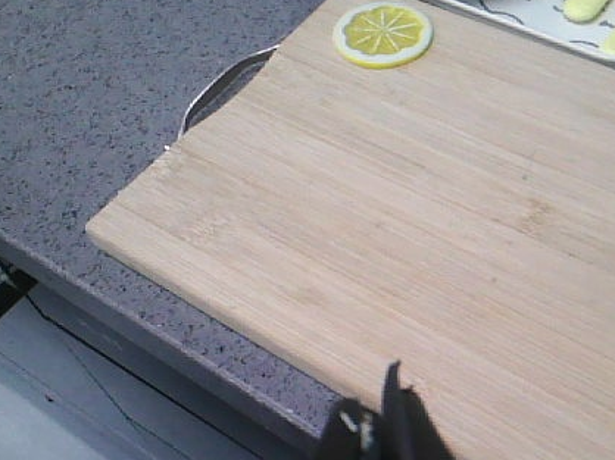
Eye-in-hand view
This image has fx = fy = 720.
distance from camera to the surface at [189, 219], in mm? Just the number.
365
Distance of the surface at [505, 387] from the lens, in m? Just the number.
0.293
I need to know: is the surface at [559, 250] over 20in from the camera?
no
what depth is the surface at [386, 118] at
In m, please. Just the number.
0.394
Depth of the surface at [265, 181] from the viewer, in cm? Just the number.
37.5
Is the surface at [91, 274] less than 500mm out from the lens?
yes
